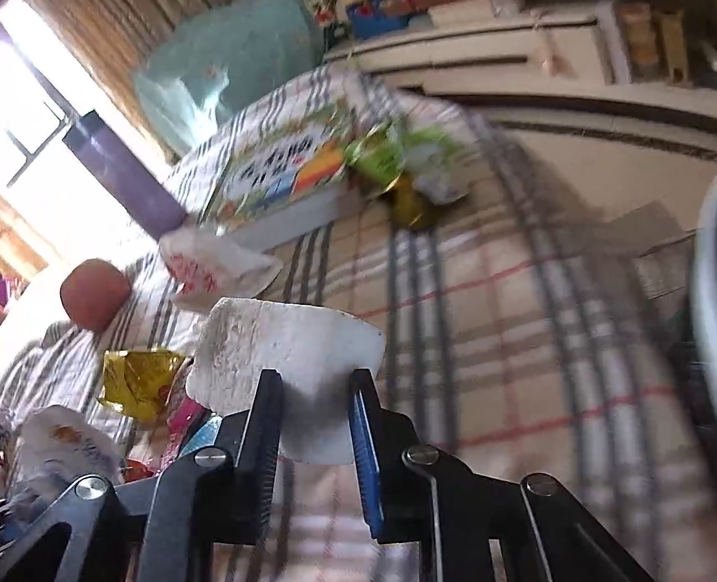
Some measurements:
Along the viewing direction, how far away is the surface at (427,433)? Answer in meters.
0.163 meters
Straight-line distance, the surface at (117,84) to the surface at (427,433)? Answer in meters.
2.475 meters
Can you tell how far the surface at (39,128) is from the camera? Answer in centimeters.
251.9 centimeters
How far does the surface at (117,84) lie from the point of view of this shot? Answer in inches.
69.4 inches
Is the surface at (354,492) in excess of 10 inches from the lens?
no
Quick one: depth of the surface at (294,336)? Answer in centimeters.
11.9 centimeters
